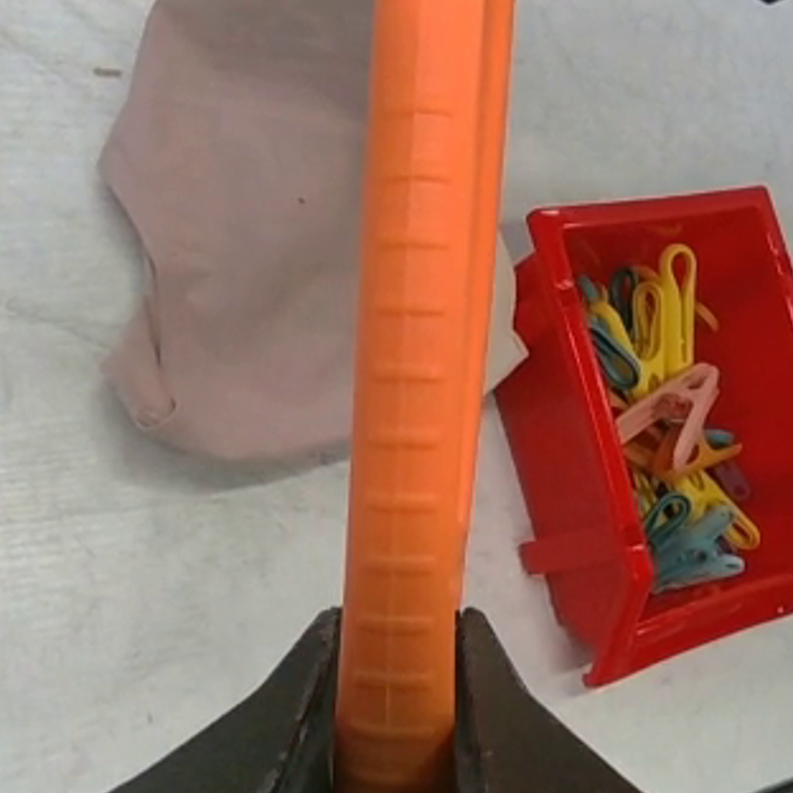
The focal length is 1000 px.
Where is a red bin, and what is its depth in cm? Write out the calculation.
Pixel: (588, 545)
Edges: (593, 208), (726, 635)
Span in the image = √((726 - 593)² + (635 - 208)²) = 447 px
True span ≈ 18.3 cm
Depth = focal length · true span / span in the image = 1000 · 18.3 / 447 = 40.9 cm
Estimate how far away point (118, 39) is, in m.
0.389
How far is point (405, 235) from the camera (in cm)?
9.2
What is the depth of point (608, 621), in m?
0.379
